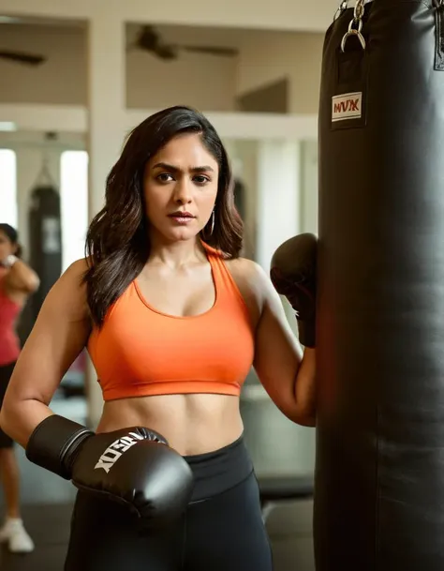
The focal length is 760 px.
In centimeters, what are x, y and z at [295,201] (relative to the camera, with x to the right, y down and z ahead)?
(51, -59, 527)

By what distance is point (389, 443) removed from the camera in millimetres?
1218

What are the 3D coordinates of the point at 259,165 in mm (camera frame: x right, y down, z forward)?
(266, -842, 5324)

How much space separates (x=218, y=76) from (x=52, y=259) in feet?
6.99

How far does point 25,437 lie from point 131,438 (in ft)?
0.85

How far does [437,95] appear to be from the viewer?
3.91ft

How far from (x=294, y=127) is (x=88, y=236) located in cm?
264

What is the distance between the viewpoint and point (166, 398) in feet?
4.56

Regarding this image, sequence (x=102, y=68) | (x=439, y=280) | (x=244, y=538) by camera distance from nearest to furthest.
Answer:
1. (x=439, y=280)
2. (x=244, y=538)
3. (x=102, y=68)

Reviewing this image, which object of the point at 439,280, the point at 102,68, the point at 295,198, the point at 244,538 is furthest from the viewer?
the point at 295,198

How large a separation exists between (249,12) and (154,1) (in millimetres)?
480

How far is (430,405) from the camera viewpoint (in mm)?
1204

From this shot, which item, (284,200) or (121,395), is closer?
(121,395)

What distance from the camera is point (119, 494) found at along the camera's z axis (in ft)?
3.98

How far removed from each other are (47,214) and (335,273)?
4379mm

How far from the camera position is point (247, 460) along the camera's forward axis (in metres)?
1.50

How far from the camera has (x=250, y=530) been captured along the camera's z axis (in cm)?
143

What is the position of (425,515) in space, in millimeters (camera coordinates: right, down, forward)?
(326, 368, 1215)

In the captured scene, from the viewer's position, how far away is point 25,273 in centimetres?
320

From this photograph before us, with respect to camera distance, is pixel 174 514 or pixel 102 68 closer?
pixel 174 514

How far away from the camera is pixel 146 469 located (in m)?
1.21

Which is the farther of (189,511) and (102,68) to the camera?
(102,68)

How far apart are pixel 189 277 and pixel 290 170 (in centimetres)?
389
